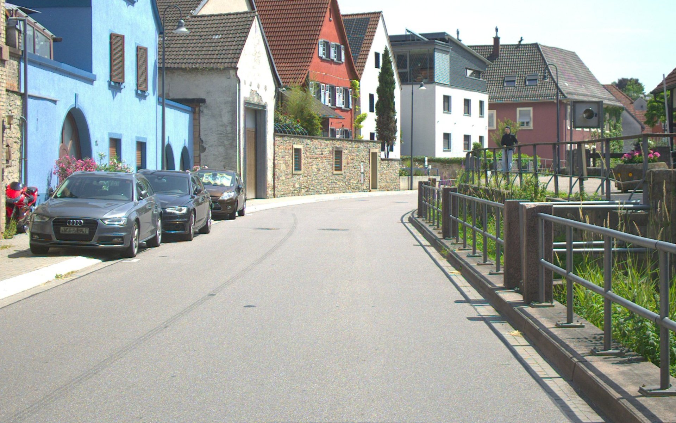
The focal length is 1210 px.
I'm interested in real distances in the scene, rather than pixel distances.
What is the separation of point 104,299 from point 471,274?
21.5 ft

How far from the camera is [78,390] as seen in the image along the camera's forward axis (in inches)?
346

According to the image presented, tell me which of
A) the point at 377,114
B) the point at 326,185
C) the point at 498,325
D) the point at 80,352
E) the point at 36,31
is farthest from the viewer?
the point at 377,114

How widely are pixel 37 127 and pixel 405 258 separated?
1009 cm

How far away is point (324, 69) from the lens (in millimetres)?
67304

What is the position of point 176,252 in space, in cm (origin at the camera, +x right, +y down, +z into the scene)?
(-294, 83, 2230)

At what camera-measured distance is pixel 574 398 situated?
29.4 feet

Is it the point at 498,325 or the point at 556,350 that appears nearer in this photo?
the point at 556,350

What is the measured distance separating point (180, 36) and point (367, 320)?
4054 centimetres

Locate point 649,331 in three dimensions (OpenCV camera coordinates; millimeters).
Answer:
(2465, 971, 9484)

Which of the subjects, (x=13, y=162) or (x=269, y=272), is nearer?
(x=269, y=272)

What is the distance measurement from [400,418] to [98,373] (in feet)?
8.90

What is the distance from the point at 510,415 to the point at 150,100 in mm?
33050

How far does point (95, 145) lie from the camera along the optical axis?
111 ft

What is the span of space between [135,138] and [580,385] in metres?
29.6

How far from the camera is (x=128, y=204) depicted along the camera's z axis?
20.5 meters

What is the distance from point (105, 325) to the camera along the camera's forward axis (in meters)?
12.3

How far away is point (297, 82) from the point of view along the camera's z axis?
6572 centimetres

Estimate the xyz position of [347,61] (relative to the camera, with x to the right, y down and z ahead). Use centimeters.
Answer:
(71, -848, 7074)

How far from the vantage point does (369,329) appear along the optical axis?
490 inches

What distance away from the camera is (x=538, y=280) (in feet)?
43.7

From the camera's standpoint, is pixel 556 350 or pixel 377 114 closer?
pixel 556 350

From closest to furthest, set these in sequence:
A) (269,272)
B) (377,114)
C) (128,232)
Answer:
(269,272) → (128,232) → (377,114)
